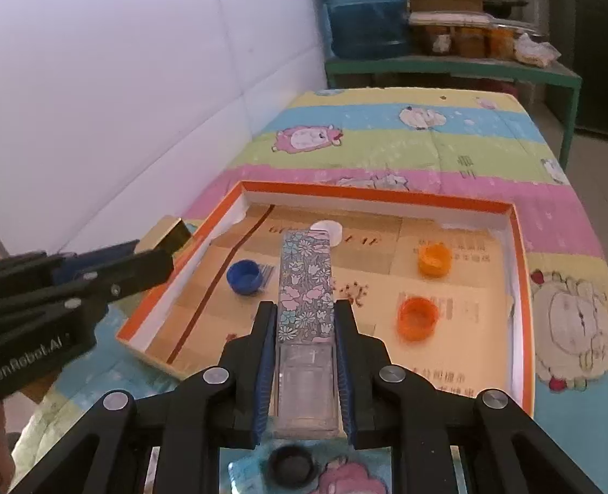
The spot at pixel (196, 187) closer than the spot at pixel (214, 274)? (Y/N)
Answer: N
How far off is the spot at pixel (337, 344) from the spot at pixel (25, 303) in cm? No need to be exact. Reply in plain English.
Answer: Measured point to point, the spot at pixel (25, 303) and the spot at pixel (337, 344) are 11 cm apart.
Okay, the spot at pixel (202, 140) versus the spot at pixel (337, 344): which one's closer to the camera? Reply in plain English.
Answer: Between the spot at pixel (202, 140) and the spot at pixel (337, 344), the lens is nearest to the spot at pixel (337, 344).
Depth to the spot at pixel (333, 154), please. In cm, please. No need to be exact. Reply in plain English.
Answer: The photo places the spot at pixel (333, 154) at a depth of 46 cm.
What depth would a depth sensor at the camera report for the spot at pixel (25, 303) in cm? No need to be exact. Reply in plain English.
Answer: The photo places the spot at pixel (25, 303) at a depth of 9 cm.
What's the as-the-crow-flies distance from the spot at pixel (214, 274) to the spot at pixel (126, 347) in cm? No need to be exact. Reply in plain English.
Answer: The distance of the spot at pixel (214, 274) from the spot at pixel (126, 347) is about 11 cm.
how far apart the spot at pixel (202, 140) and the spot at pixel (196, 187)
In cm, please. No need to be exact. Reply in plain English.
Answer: The vector from the spot at pixel (202, 140) to the spot at pixel (196, 187) has a length of 7 cm.
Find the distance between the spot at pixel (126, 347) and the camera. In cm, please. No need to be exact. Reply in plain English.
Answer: Seen from the camera, the spot at pixel (126, 347) lies at a depth of 23 cm.
